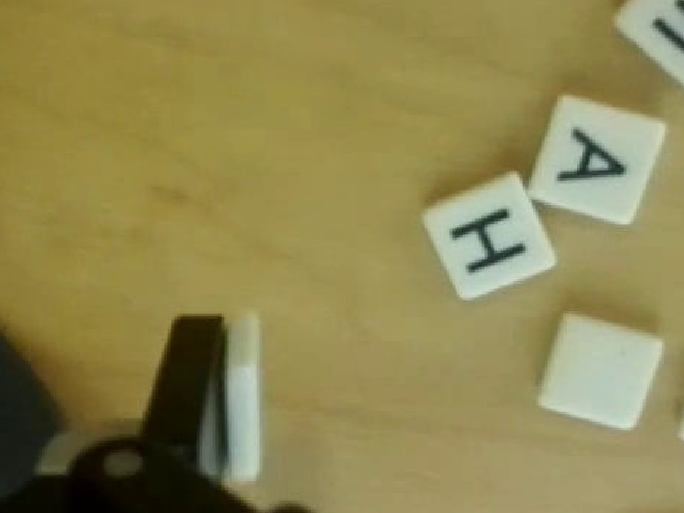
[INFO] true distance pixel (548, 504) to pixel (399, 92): 8.7 cm
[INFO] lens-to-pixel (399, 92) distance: 18.9 cm
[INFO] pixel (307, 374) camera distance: 21.1 cm
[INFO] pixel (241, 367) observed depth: 20.8 cm
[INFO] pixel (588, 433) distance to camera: 20.7 cm
